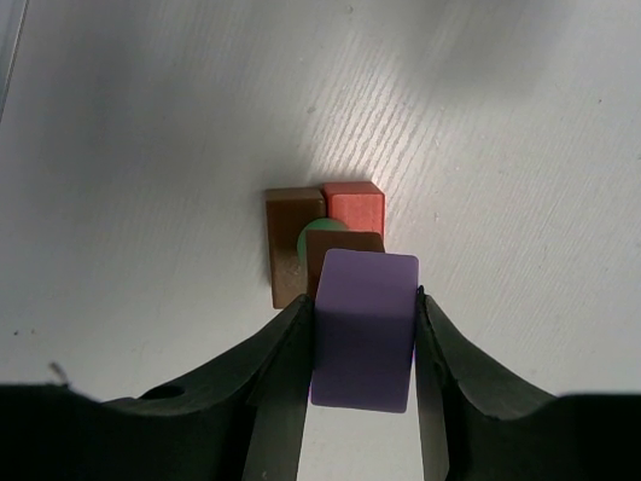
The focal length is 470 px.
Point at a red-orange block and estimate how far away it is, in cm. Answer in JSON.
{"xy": [356, 209], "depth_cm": 24.7}
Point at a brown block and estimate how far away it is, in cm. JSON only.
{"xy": [287, 262], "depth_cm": 24.8}
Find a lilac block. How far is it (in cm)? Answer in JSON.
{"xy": [365, 345], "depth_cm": 13.8}
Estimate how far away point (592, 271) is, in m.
0.33
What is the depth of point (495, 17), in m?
0.26
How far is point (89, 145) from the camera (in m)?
0.23
